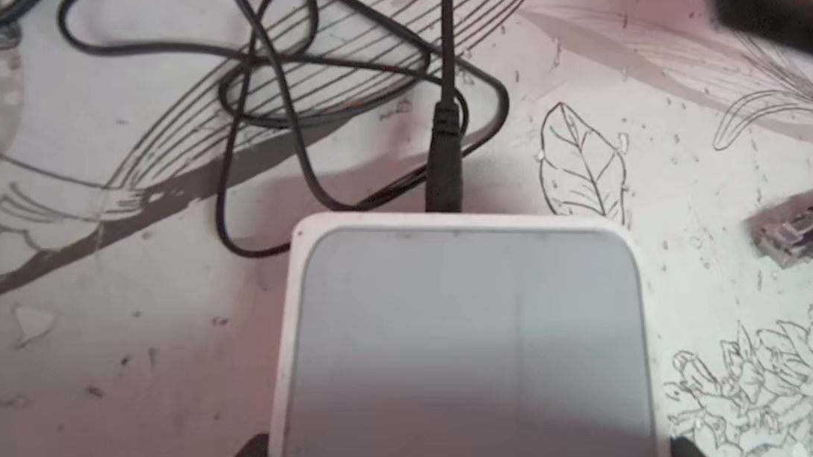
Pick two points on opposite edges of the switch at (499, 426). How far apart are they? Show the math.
Physical size ≈ 6.9 cm
Edge pixels: (271, 426), (663, 426)
Size in the image = 663 - 271 = 392 px
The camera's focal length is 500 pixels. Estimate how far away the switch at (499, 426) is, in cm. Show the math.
Depth = focal length × physical size / size in the image = 500 × 6.9 / 392 = 8.8 cm
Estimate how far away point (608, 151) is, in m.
0.152
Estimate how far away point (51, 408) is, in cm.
9.5
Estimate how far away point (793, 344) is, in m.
0.152
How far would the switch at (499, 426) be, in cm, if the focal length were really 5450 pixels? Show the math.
Depth = focal length × physical size / size in the image = 5450 × 6.9 / 392 = 95.9 cm
